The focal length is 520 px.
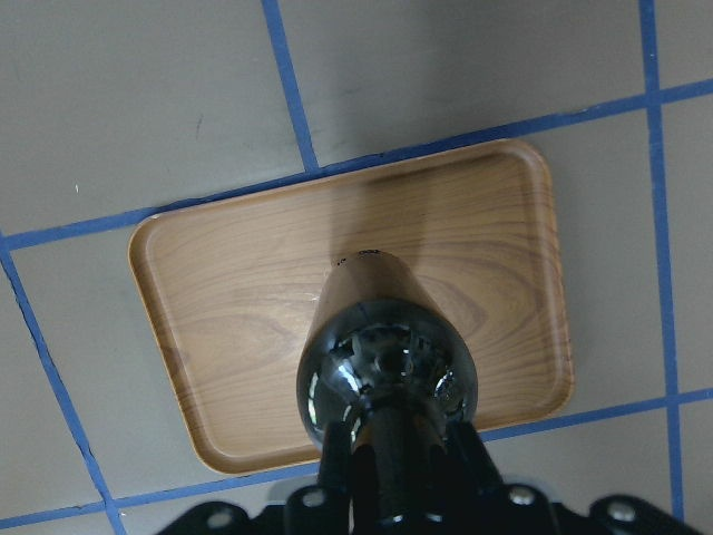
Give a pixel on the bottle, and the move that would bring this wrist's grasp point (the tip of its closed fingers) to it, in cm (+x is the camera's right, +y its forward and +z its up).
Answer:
[384,358], offset (-0.3, 2.2, 2.6)

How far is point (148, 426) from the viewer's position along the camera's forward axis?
1.413 feet

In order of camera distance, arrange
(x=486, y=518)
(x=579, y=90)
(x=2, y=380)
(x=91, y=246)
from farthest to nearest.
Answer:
(x=2, y=380) > (x=91, y=246) > (x=579, y=90) > (x=486, y=518)

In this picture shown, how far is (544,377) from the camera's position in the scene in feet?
1.361

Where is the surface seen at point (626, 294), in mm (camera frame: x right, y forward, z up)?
(206, 398, -20)

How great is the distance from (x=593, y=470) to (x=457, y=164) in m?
0.290

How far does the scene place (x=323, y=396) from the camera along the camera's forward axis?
189 mm

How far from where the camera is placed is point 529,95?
0.358 meters

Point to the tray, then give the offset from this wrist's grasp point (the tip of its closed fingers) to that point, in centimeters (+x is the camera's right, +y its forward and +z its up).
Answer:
(222, 279), offset (-11.7, 23.3, 5.0)

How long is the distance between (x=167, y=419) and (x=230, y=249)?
0.520 ft

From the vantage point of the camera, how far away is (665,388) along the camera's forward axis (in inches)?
16.57

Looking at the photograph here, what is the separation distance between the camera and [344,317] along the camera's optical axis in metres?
0.202

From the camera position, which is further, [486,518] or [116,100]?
[116,100]

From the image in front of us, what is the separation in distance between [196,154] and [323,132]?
0.092 m

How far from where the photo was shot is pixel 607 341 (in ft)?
1.343

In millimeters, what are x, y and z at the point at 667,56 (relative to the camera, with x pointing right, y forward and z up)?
(210, 351, 145)

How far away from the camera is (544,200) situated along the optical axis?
14.78 inches

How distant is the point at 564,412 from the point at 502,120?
24.2cm

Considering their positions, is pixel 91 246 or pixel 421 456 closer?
pixel 421 456
